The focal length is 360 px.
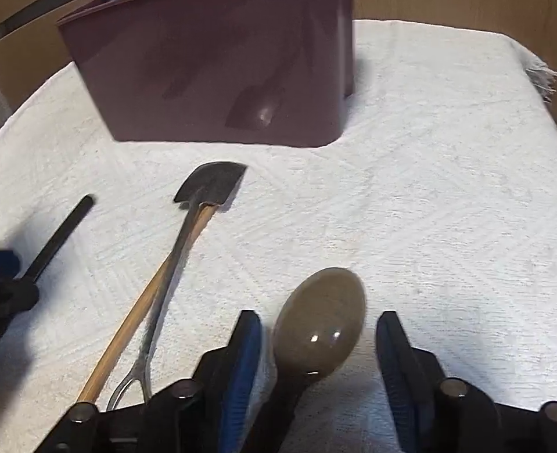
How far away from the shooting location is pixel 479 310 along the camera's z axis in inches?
4.86

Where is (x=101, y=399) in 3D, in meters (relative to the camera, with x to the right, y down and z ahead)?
(-0.078, 0.073, 0.127)

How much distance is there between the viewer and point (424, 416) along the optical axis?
0.07 meters

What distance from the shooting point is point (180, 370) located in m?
0.13

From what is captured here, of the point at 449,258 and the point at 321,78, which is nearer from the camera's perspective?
the point at 449,258

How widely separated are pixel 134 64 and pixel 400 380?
206 mm

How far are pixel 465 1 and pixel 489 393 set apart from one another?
0.36m

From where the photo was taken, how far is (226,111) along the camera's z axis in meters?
0.20

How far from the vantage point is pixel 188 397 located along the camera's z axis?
74mm

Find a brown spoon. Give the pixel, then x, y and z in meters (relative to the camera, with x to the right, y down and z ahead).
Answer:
(319, 327), at (0.014, 0.035, 0.121)

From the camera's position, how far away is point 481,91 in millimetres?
217

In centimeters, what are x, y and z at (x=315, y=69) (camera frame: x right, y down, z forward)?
(1.7, -7.7, 16.5)

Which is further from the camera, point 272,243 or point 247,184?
point 247,184

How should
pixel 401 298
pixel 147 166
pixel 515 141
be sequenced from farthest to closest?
pixel 147 166, pixel 515 141, pixel 401 298

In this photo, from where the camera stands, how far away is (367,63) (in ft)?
0.85

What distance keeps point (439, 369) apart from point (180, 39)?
0.18m

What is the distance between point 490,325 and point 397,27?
1.021 feet

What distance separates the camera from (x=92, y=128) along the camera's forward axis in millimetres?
271
